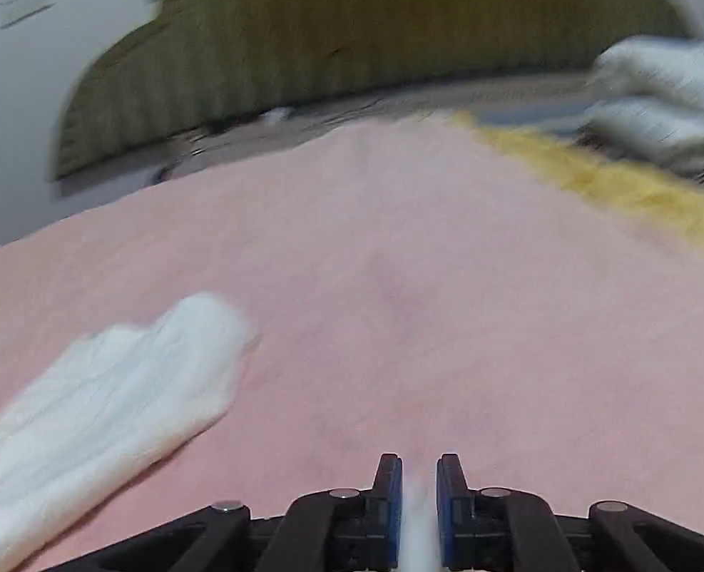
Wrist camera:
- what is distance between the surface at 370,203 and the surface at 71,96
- 1.233 metres
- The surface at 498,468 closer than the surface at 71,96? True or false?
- true
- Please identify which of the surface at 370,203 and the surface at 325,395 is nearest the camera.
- the surface at 325,395
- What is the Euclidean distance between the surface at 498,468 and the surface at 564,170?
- 0.389 metres
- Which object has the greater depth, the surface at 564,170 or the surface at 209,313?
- the surface at 564,170
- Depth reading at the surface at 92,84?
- 1.243 metres
